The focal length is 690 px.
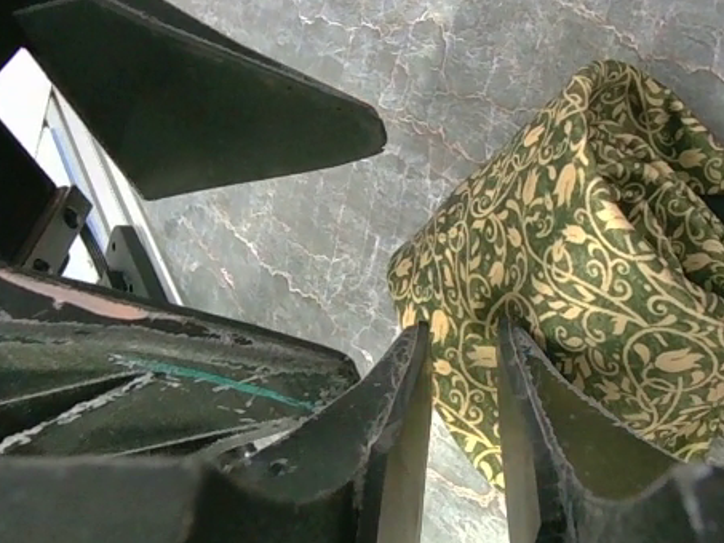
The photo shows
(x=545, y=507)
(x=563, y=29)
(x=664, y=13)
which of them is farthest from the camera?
(x=563, y=29)

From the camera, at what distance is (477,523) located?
0.743 feet

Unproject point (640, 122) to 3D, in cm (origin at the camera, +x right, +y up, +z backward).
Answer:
(6.2, 3.3, -14.6)

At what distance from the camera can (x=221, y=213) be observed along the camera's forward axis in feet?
1.227

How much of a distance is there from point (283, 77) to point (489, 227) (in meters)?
0.071

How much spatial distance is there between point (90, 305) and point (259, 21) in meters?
0.258

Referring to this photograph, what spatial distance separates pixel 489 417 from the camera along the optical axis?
5.99 inches

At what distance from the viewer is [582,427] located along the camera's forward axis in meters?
0.087

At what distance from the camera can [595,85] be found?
0.141m

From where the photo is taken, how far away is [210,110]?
18.8 cm

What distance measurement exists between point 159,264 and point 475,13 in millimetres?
275

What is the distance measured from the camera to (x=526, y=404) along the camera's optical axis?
0.096 m

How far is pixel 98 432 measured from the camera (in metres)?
0.133

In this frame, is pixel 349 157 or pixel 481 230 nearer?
pixel 481 230

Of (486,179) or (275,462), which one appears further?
(486,179)

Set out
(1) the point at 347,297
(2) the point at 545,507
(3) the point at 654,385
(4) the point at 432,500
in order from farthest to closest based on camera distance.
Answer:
(1) the point at 347,297
(4) the point at 432,500
(3) the point at 654,385
(2) the point at 545,507

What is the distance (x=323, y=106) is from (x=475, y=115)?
0.215 ft

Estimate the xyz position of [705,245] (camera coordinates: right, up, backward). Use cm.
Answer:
(6.5, 0.5, -12.2)

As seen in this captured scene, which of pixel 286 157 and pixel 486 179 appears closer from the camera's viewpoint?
pixel 486 179

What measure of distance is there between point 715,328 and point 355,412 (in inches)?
2.55

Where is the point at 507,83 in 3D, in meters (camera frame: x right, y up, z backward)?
(0.047, 0.060, -0.216)

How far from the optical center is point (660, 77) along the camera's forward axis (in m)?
0.173

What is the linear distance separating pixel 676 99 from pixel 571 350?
0.069 metres
